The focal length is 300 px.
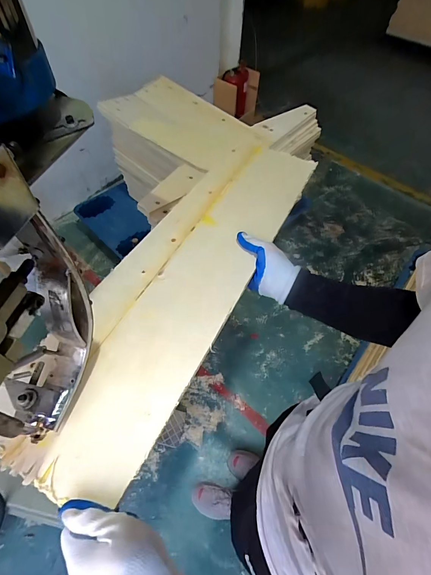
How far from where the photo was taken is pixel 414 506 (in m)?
0.20

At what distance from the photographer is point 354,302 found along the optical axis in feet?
1.56

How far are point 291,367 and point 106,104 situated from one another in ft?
5.25

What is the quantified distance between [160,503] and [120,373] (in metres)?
1.01

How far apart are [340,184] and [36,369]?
2.38 m

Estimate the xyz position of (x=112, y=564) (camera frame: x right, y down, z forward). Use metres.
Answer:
(-0.095, 0.254, 0.276)

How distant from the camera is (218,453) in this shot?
125.8cm

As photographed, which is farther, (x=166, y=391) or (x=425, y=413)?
(x=166, y=391)

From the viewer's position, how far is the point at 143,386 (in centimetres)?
40.8

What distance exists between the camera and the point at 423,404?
22.5cm

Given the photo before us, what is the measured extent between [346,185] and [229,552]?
2302 mm

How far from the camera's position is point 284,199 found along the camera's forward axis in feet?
2.21

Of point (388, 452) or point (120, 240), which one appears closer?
point (388, 452)

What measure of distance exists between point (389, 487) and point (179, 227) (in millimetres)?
501

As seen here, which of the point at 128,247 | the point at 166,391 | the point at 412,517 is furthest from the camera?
the point at 128,247

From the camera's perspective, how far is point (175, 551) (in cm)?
107.0

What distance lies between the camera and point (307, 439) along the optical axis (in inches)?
17.37

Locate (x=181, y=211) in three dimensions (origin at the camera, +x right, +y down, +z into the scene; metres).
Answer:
(-0.070, -0.158, 0.620)

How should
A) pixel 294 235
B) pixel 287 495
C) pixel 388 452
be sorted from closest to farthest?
pixel 388 452
pixel 287 495
pixel 294 235

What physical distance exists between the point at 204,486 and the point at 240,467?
15.6 centimetres

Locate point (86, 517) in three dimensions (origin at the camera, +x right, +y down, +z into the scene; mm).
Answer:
(-129, 229, 301)

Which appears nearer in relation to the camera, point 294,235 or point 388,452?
point 388,452

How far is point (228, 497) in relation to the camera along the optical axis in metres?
1.10
